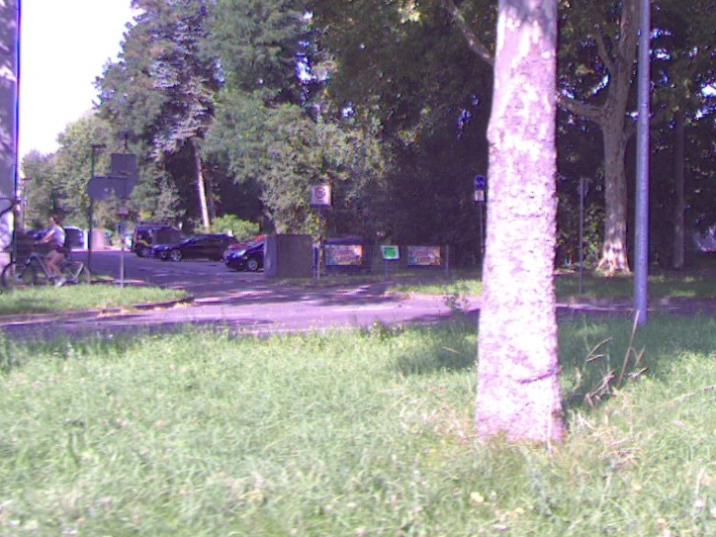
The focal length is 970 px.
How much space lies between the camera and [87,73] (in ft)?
230

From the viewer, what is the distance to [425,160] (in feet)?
115

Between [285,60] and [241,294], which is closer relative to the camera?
[241,294]

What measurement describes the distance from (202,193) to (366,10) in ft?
143

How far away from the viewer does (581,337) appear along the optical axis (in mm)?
9069

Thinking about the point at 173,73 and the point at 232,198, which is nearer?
the point at 173,73

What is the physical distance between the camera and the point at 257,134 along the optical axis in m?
51.1

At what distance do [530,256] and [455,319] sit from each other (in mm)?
5100

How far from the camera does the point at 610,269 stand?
92.0ft

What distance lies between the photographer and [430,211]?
35955mm

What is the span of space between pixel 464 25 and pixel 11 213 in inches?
577

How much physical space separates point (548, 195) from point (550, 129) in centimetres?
34

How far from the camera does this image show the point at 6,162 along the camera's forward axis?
29.7 m

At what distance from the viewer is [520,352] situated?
190 inches

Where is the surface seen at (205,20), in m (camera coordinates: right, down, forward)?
(-8.28, -13.10, 53.48)

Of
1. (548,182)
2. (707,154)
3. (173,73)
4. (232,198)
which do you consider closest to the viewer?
(548,182)

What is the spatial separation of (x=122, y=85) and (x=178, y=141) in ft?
18.4

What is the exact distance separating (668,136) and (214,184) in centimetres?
4129

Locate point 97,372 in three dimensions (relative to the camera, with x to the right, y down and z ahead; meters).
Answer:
(-1.75, 0.67, 6.78)

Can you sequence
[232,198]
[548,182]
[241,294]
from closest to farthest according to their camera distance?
[548,182] → [241,294] → [232,198]

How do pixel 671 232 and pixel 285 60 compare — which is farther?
pixel 285 60

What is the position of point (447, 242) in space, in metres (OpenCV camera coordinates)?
(3.41, -0.94, 36.66)

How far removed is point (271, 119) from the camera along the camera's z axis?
168 feet
